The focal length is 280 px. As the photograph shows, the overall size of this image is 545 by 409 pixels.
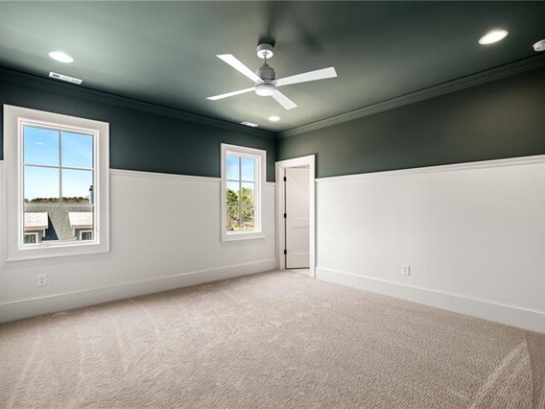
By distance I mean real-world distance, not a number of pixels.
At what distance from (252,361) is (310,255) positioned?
289 centimetres

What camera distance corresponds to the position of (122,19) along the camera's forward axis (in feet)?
7.12

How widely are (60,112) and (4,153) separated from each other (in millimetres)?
740

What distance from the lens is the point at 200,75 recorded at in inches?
122

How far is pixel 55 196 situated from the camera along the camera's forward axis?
3323 mm

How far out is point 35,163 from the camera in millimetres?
3215

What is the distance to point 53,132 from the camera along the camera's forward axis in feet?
11.0

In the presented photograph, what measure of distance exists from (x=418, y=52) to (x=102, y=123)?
3.74 meters

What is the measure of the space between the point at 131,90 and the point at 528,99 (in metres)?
4.47

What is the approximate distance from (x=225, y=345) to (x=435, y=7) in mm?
3201

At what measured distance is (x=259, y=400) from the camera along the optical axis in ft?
5.98

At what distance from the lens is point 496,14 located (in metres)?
2.22

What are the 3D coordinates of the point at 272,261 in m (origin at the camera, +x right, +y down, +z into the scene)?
(0.00, 1.13, 5.56)

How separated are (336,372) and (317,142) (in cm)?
370

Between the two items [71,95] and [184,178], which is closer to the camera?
[71,95]

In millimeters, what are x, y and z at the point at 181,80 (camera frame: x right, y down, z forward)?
(-1049, -1433, 3219)

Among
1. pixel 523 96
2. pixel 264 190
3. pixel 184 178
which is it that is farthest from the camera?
pixel 264 190

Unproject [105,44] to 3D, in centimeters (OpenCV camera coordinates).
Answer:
(-151, -144, 249)

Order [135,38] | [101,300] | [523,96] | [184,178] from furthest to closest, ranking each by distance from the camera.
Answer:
1. [184,178]
2. [101,300]
3. [523,96]
4. [135,38]

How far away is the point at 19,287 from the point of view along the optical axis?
3031mm

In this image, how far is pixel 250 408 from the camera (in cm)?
175

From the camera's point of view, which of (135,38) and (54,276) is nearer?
(135,38)

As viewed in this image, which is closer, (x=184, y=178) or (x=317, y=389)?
(x=317, y=389)
